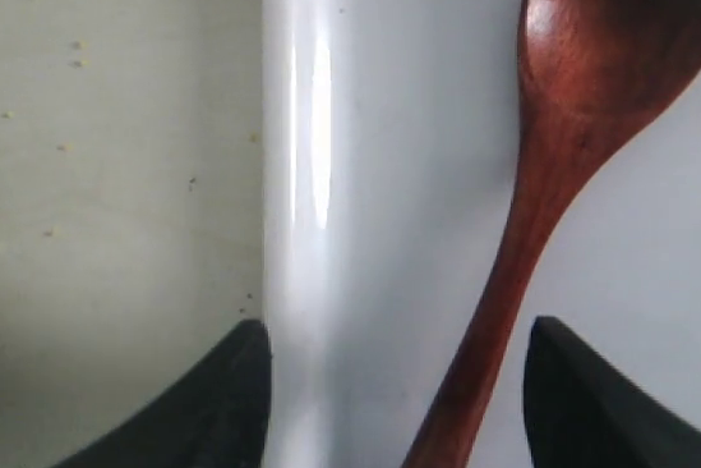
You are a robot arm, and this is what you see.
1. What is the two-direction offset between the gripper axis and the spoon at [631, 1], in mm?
right 50 and up 65
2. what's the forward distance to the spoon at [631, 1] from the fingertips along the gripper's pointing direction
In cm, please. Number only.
4.1
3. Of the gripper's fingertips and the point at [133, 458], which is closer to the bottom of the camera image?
the point at [133, 458]
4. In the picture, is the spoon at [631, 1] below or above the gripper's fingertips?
above
